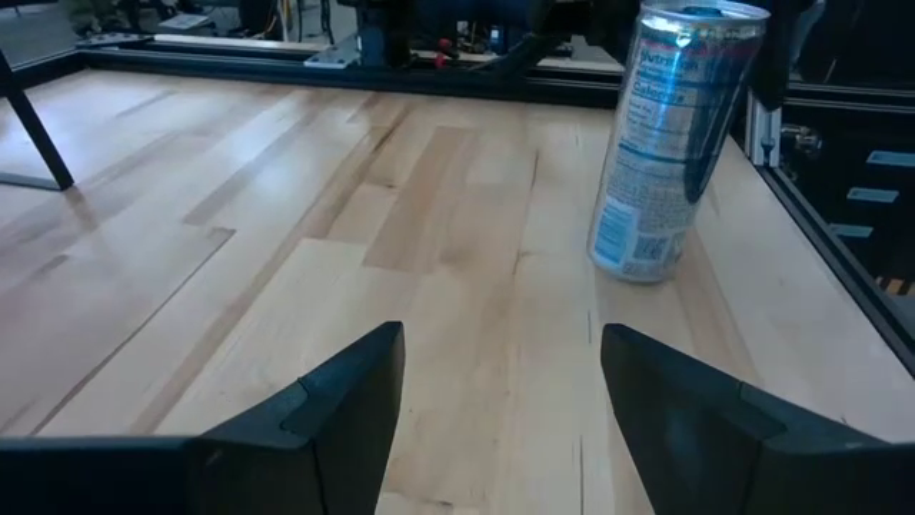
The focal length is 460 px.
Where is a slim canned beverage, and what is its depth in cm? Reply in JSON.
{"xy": [696, 40], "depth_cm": 18.7}
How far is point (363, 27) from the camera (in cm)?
48.7
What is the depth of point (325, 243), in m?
0.283
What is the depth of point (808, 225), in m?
0.316
